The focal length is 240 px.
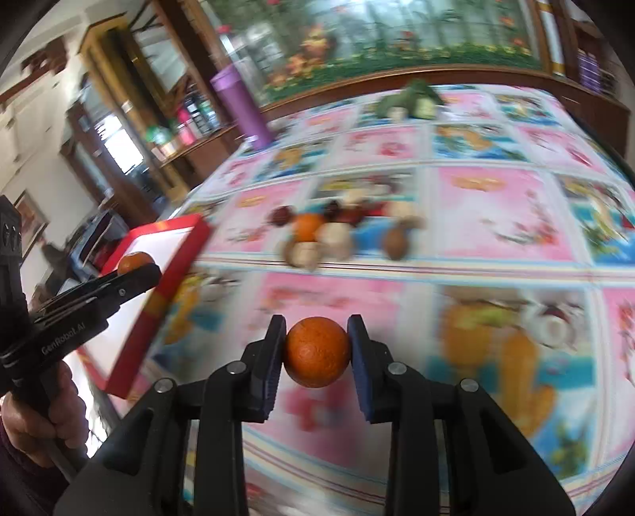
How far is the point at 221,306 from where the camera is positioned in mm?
212

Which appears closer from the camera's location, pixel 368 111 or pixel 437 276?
pixel 437 276

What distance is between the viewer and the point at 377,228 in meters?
0.203

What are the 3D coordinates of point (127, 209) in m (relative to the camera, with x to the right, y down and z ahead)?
(-2.938, -0.821, 2.942)

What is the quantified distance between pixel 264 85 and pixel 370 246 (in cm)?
151.7

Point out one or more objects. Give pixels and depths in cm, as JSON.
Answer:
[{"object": "red box", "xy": [174, 273], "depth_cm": 25.9}, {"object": "patterned tablecloth", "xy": [495, 214], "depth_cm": 16.2}]

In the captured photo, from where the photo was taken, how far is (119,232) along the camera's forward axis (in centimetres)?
300.2

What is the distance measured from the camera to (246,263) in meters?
0.242

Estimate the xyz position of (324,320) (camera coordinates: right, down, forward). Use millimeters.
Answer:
(4, 26, 107)

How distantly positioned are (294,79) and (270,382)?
1.492 meters

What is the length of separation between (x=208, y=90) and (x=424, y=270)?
1.746 metres

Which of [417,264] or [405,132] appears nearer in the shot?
[417,264]

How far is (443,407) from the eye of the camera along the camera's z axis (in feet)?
0.200

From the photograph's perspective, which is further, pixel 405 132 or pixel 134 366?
pixel 405 132

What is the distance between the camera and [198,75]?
1.122 meters

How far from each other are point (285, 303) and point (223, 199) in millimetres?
279

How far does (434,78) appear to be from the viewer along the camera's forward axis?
2.697 ft

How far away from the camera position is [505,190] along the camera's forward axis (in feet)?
0.564
